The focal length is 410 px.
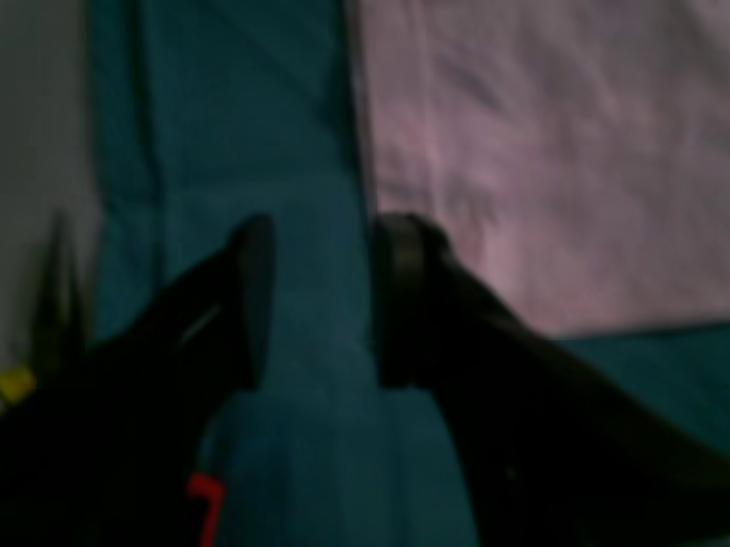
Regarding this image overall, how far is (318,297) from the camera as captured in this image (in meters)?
0.18

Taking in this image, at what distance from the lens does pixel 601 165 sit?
0.17m

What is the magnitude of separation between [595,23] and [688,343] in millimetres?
131

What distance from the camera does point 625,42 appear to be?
0.17 m

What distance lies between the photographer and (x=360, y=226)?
0.578 feet

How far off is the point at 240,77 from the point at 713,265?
0.681 feet

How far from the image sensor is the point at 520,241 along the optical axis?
17.0 centimetres

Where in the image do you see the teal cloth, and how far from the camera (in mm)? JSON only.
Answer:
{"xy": [290, 153], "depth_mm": 180}

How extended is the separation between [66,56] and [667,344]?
0.29 metres

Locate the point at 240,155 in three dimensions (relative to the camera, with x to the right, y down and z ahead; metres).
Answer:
(-0.056, -0.053, 0.182)

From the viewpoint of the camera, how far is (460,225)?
17.3 cm

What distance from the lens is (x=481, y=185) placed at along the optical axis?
0.17 m

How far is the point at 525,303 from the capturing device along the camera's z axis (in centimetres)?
16.7

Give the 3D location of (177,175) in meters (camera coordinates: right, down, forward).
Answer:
(-0.086, -0.045, 0.184)

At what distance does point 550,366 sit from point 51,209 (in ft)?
0.73
